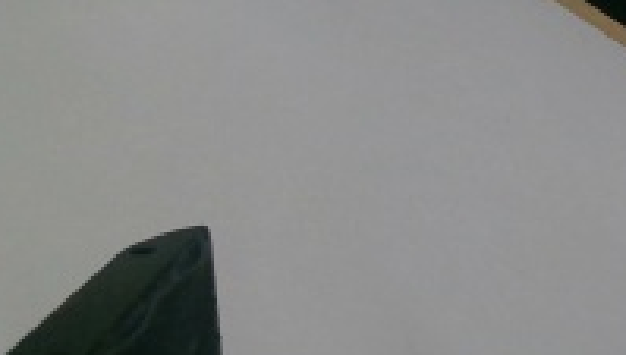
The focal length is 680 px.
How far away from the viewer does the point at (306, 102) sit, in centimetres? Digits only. 29.4
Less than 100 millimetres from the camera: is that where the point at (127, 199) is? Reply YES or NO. NO.
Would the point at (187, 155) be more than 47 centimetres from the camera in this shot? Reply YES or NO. NO.
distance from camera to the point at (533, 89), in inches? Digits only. 14.0
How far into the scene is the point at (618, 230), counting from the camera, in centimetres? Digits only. 27.5
